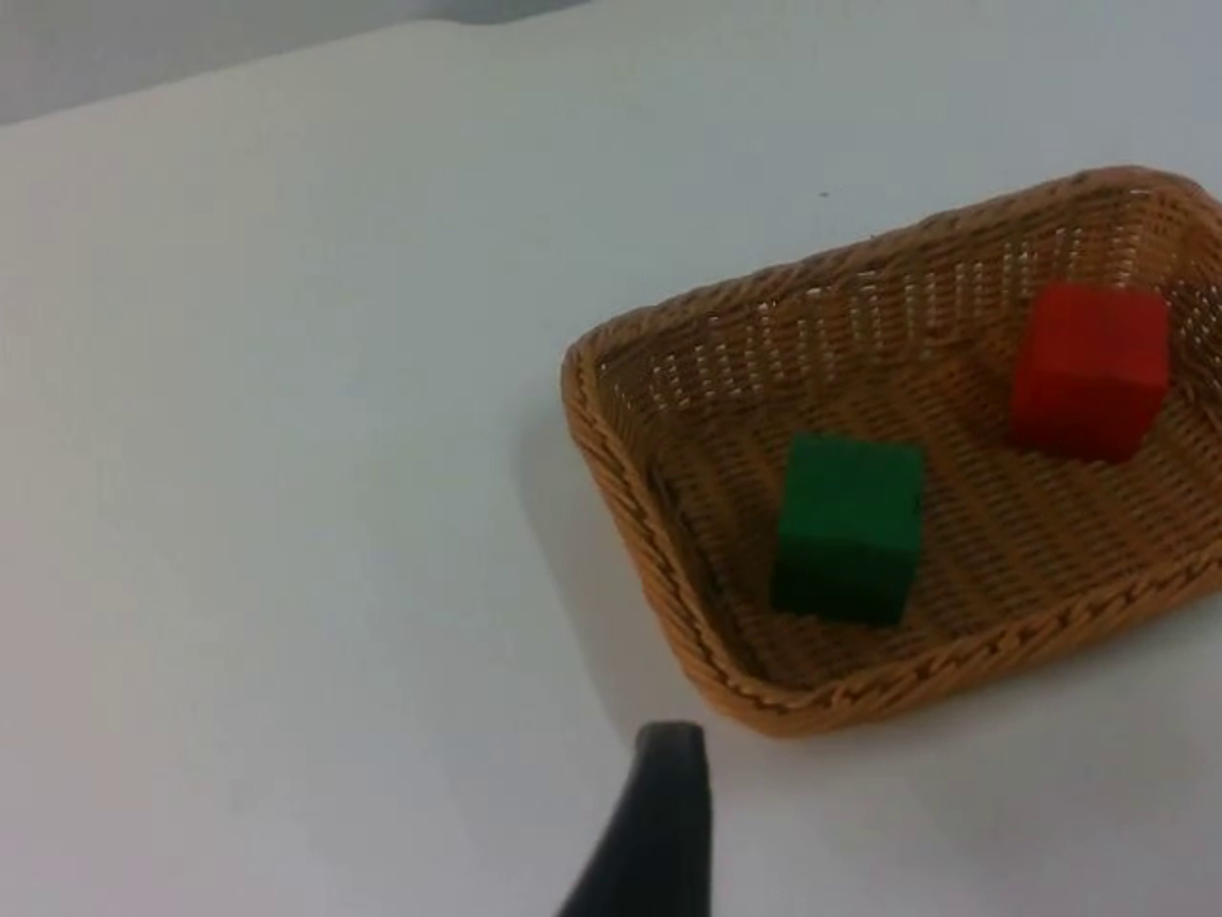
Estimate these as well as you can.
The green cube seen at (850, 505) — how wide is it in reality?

0.048 metres

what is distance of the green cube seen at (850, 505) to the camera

0.413 metres

